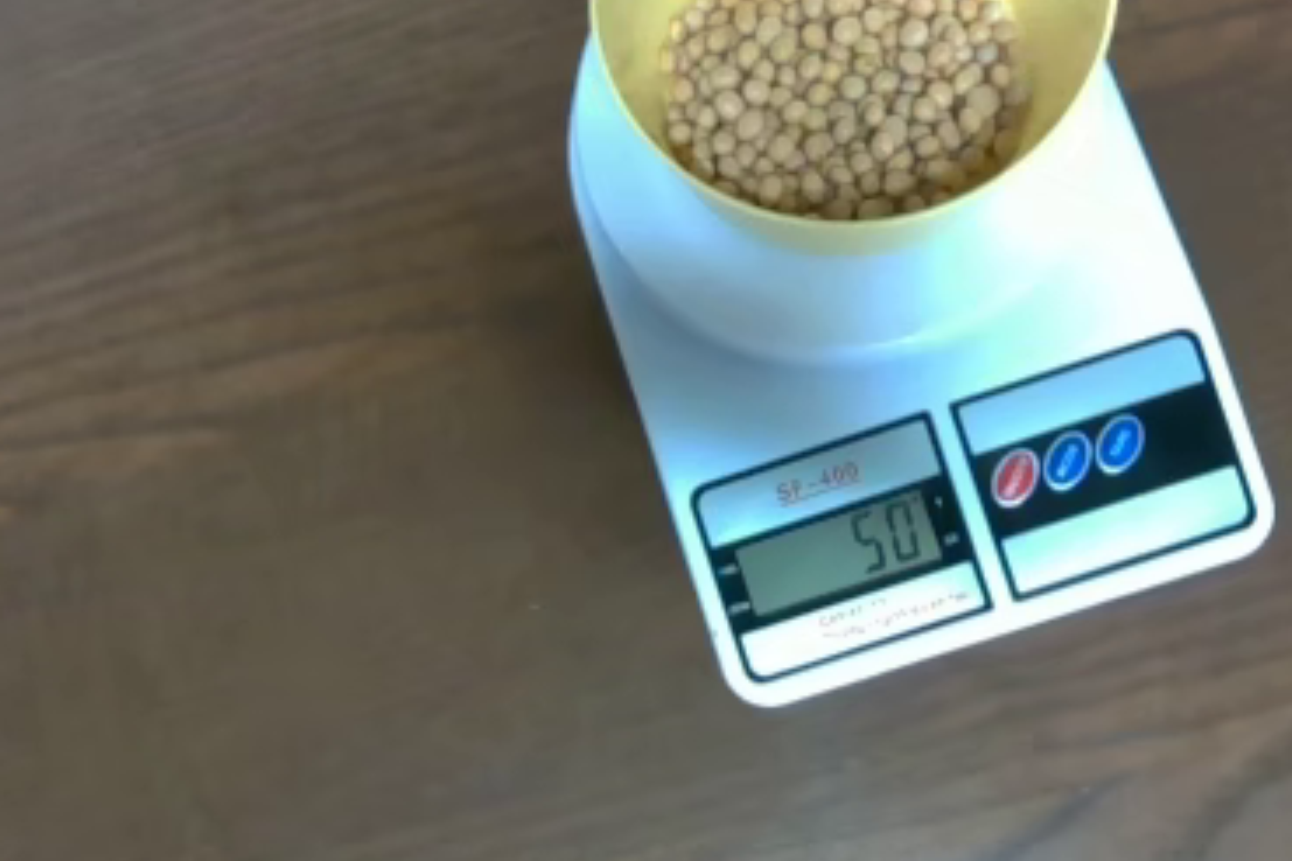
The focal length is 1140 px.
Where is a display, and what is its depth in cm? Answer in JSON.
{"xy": [863, 544], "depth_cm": 30.4}
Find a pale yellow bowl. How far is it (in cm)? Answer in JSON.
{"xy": [631, 33], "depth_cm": 27.7}
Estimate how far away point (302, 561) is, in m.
0.338
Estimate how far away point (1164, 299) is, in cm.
30.1
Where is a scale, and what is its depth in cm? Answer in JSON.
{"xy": [950, 425], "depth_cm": 30.3}
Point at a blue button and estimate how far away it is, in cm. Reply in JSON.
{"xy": [1122, 435], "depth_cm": 30.0}
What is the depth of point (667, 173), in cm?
27.6
